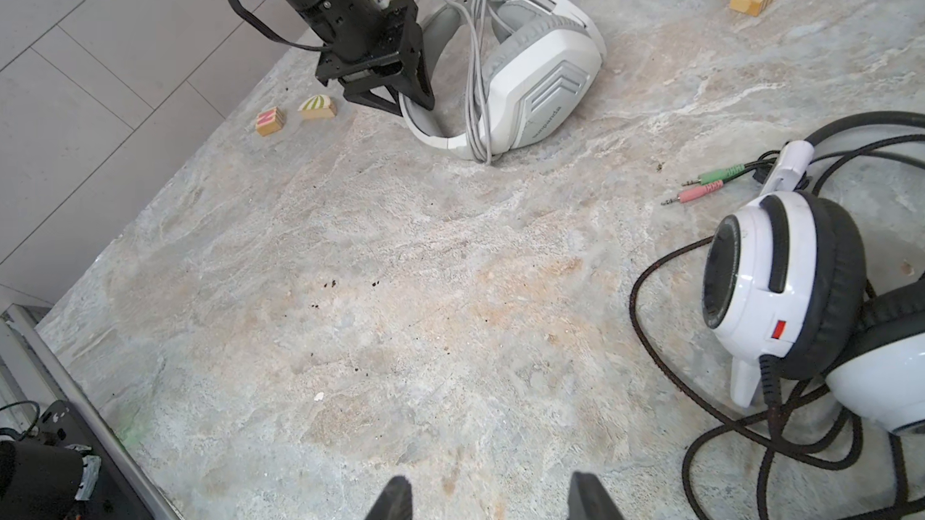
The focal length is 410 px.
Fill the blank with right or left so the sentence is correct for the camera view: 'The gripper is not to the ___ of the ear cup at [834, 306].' right
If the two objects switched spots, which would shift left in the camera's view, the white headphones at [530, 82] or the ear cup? the ear cup
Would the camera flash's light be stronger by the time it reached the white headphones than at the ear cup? no
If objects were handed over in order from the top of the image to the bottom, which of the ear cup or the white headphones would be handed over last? the ear cup
